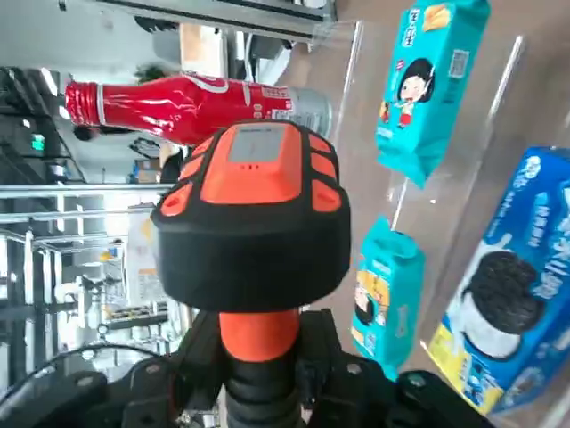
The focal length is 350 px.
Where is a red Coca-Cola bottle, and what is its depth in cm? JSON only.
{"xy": [184, 107], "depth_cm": 23.9}
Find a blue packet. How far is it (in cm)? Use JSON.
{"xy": [440, 35], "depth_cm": 20.5}
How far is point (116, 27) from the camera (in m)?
5.045
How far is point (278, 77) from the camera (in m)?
0.767
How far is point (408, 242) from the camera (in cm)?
25.2
